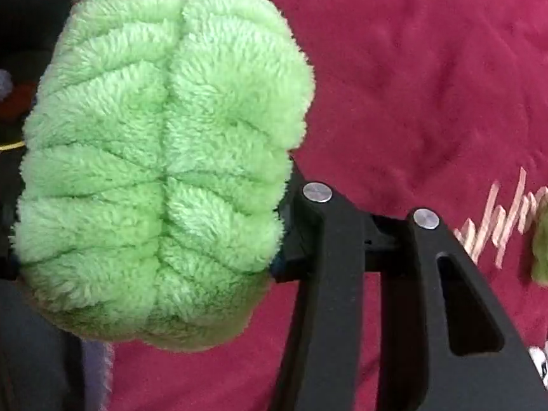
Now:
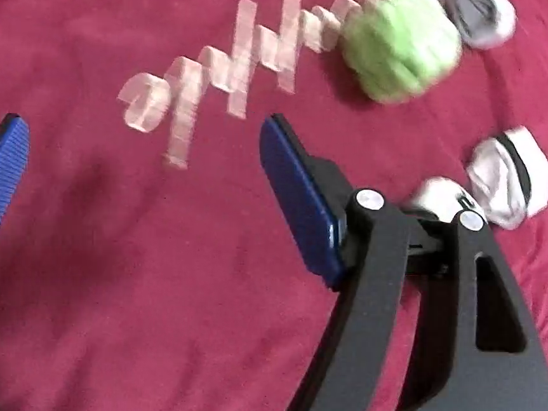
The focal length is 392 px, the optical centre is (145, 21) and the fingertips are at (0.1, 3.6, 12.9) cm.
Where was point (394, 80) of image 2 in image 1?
out of view
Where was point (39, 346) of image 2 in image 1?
out of view
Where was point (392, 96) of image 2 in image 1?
[547, 282]
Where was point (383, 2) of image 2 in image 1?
out of view
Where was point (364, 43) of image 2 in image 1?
out of view
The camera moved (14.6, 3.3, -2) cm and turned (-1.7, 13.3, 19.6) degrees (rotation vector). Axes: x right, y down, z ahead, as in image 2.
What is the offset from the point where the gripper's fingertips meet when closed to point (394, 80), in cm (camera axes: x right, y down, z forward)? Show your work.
Match in image 1: out of view, so can't triangulate
Depth by eye ≈ 18.5 cm
Right of the camera ≈ 13.9 cm
Down from the camera ≈ 3.3 cm
From the fingertips = (right, down, depth) − fingertips = (13.9, 3.3, 18.5) − (0.1, 3.6, 12.9) = (13.8, -0.3, 5.6) cm
Between the fingers? no
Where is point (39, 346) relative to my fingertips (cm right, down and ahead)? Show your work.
Match in image 1: out of view, so can't triangulate
Depth by eye ≈ 13.3 cm
Right of the camera ≈ -5.1 cm
Down from the camera ≈ 15.5 cm
From the fingertips = (right, down, depth) − fingertips = (-5.1, 15.5, 13.3) − (0.1, 3.6, 12.9) = (-5.2, 11.9, 0.4) cm
Between the fingers? no
